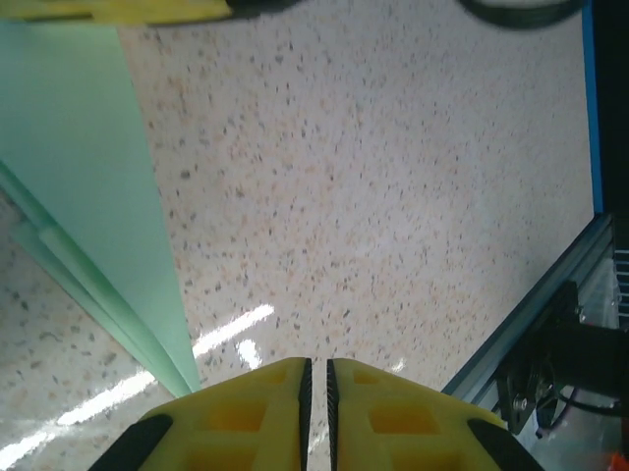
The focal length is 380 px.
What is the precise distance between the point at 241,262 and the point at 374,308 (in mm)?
94

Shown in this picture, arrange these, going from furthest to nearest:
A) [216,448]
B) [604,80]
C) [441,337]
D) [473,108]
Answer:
1. [604,80]
2. [473,108]
3. [441,337]
4. [216,448]

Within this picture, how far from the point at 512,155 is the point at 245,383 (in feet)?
1.126

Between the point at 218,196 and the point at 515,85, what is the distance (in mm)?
311

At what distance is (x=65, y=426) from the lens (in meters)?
0.123

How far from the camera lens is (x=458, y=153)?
0.915 feet

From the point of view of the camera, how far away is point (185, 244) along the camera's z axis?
5.80 inches

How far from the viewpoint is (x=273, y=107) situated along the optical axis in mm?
172

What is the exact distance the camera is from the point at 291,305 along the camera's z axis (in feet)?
0.596

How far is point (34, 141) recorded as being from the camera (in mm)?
115

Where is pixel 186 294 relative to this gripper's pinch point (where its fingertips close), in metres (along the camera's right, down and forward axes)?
(-0.051, -0.011, 0.055)

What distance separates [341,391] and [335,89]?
163 millimetres

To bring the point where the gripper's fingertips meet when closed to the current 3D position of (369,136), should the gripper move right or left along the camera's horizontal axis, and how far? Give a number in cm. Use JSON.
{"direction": "right", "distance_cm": 2.9}

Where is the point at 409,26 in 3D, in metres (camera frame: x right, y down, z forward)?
(0.059, -0.130, 0.236)

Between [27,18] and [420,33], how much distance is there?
0.213 metres

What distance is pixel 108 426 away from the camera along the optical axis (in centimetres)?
13.1

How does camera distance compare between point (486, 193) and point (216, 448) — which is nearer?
point (216, 448)

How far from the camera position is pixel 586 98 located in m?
0.487

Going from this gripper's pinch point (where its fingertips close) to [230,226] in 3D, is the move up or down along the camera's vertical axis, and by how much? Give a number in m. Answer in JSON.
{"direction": "up", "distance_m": 0.038}

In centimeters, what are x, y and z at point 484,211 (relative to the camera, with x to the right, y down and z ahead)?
(13.7, -1.9, 30.8)

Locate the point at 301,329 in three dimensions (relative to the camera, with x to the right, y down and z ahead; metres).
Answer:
(-0.006, 0.046, 0.186)

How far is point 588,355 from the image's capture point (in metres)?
0.344

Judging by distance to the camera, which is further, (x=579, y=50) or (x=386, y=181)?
(x=579, y=50)

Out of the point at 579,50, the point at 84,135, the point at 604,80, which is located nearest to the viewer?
the point at 84,135

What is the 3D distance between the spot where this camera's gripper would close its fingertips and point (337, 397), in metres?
0.023

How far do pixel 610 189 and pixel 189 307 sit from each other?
665mm

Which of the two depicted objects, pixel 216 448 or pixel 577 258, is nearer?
pixel 216 448
